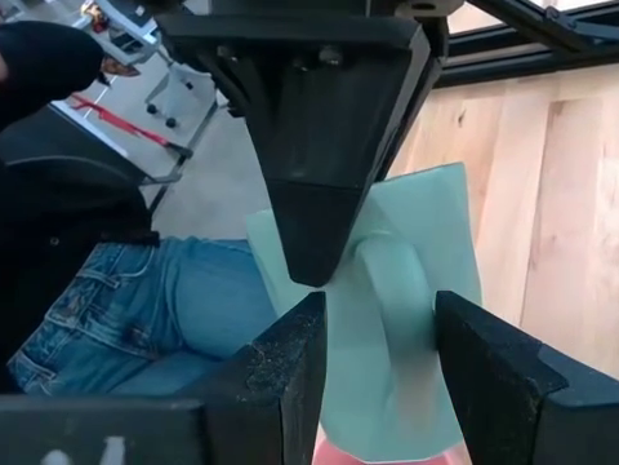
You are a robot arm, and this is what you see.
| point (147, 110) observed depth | 2936 mm |
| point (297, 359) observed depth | 69 mm |
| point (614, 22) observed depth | 399 mm |
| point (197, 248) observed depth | 659 mm |
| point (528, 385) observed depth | 60 mm |
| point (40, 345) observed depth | 542 mm |
